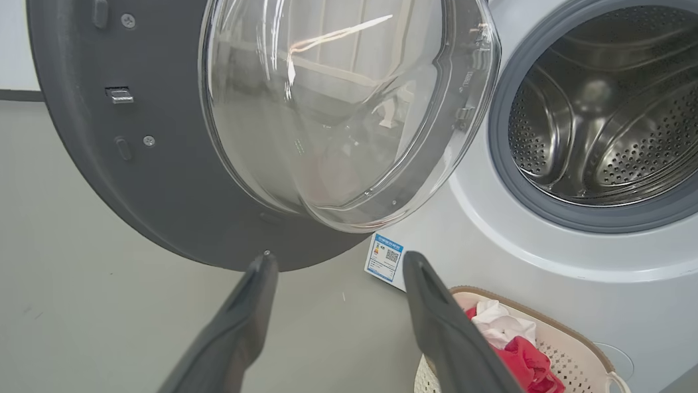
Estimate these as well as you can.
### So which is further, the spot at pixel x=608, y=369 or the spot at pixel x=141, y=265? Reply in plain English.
The spot at pixel x=141, y=265 is more distant.

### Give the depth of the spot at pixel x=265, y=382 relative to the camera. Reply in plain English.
About 19.0in from the camera.

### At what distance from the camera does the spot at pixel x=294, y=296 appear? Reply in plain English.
I'd estimate 24.9in.

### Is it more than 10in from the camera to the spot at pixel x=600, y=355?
yes

